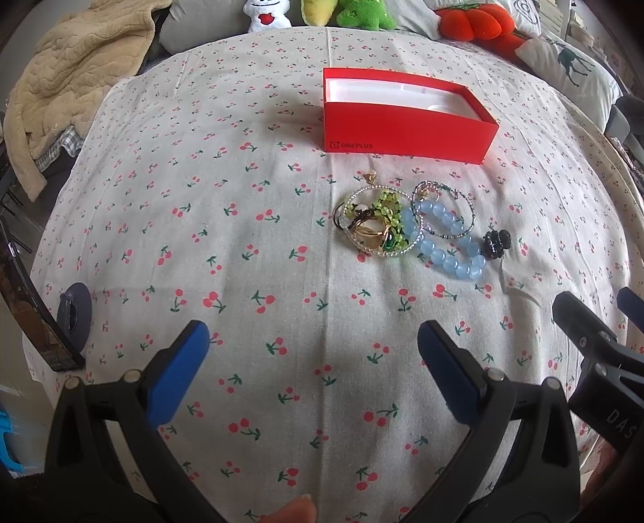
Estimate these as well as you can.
Let me know the depth of the green stone at (389, 241). A rough figure will do.
17 cm
How far is the open red box at (403, 129) beyond pixel (316, 342) as seen from the camera? A rough figure will do.
6 cm
I want to know how far the cherry-print cloth at (242, 241) is from the green stone at (389, 241). A rough figure will do.
11 cm
